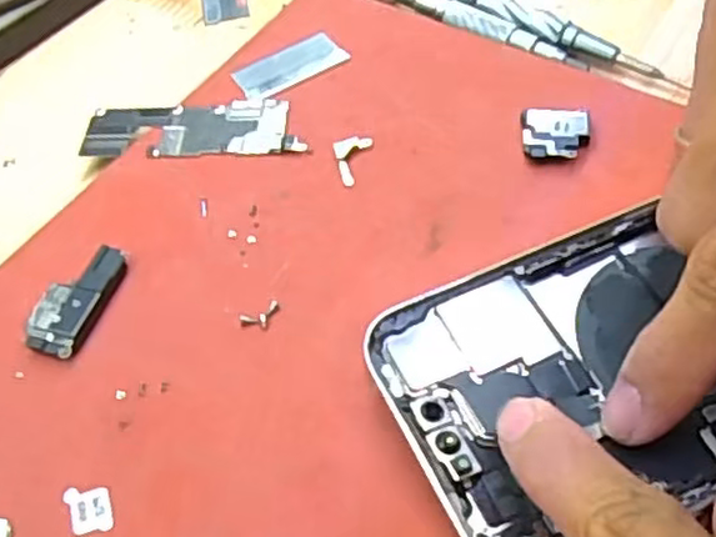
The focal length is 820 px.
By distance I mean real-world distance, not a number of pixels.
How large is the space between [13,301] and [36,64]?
12.0 centimetres

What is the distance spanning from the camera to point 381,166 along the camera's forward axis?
25.4 centimetres

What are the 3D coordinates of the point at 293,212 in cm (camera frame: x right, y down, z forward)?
(-2.0, -1.7, 24.5)

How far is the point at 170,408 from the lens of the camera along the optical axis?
20.7 cm

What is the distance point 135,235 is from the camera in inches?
9.50

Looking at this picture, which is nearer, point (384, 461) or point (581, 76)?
point (384, 461)

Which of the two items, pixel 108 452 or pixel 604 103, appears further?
pixel 604 103

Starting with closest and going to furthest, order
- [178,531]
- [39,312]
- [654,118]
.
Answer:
[178,531] → [39,312] → [654,118]

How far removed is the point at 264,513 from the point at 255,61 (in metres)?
0.16

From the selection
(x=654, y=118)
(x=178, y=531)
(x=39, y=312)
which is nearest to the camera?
(x=178, y=531)

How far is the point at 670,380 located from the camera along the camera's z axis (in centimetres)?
17.1

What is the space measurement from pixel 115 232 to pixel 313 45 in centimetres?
10.1

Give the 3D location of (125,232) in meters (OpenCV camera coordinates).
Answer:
(-0.070, -0.011, 0.242)

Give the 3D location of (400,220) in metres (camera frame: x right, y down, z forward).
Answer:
(0.012, -0.014, 0.242)

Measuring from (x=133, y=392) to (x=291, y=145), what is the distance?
95 mm

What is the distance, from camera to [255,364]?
0.702ft

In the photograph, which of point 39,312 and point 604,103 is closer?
point 39,312

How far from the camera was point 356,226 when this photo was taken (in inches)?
9.44

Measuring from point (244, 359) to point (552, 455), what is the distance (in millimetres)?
87

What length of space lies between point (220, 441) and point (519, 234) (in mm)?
102

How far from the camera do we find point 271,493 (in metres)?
0.19

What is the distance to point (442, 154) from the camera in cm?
25.7

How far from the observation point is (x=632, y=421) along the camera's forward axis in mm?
180
